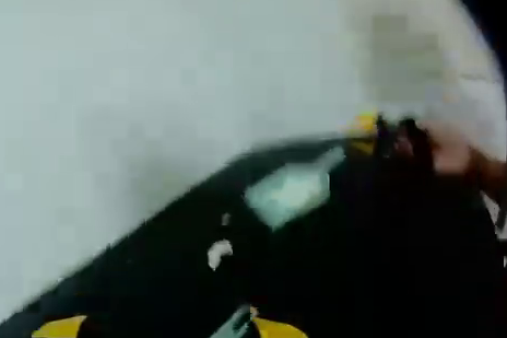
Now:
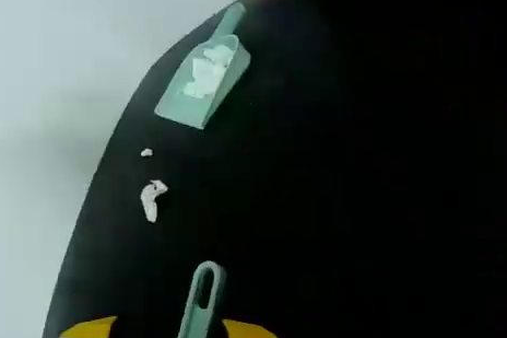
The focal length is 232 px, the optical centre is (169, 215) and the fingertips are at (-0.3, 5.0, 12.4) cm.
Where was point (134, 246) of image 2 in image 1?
[187, 279]
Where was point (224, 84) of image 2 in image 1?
[304, 207]
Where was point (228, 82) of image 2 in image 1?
[307, 207]
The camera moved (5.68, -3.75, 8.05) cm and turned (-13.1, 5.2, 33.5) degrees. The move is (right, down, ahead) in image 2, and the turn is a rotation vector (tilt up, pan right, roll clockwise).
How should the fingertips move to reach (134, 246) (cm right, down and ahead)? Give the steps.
In image 1: (187, 279)
Lens distortion: small
With the camera's turn undone = (187, 279) rotated by (13.1, -5.2, -33.5) degrees = (183, 213)
Disparity in x = 183 - 134 = 49 px
Pixels from centre = 183 - 169 = 14 px
Depth = (focal length * move right - pixels from centre * move ahead) / disparity = (232 * 5.68 - 14 * 8.05) / 49 = (1317.76 - 112.7) / 49 = 1205.06 / 49 = 24.6 cm
Right of the camera = (x - centre x) * depth / focal length = (134 - 169) * 24.6 / 232 = -3.7 cm
Down from the camera = (y - centre y) * depth / focal length = (246 - 215) * 24.6 / 232 = 3.3 cm
Offset = (right, down, depth) - fingertips = (-3.7, 3.3, 24.6) - (-0.3, 5.0, 12.4) = (-3.4, -1.7, 12.2) cm
Between the fingers? no
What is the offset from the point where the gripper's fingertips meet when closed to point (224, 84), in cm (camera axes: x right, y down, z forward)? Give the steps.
In image 1: (304, 207)
Lens distortion: too large to triangulate
Depth by eye ≈ 21.5 cm
Right of the camera ≈ 5.9 cm
Down from the camera ≈ -14.0 cm
Offset = (right, down, depth) - fingertips = (5.9, -14.0, 21.5) - (-0.3, 5.0, 12.4) = (6.2, -19.0, 9.1) cm
Between the fingers? no
